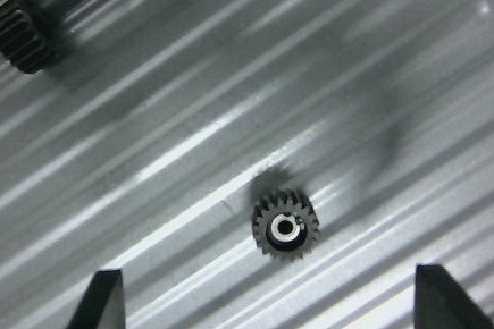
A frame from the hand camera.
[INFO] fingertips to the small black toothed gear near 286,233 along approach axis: 0.015m
